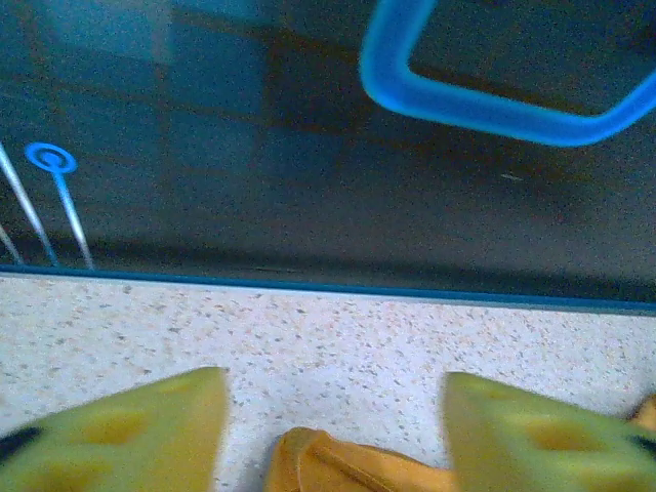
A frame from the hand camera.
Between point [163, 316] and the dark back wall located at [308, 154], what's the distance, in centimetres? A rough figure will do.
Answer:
13 centimetres.
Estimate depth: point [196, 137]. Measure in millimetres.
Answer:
162 millimetres.
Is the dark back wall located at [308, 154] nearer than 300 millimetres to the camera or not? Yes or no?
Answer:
Yes.
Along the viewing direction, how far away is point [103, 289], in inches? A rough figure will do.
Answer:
9 inches.
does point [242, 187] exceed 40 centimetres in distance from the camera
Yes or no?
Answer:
No.
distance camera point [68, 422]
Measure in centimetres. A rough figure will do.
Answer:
7 centimetres.
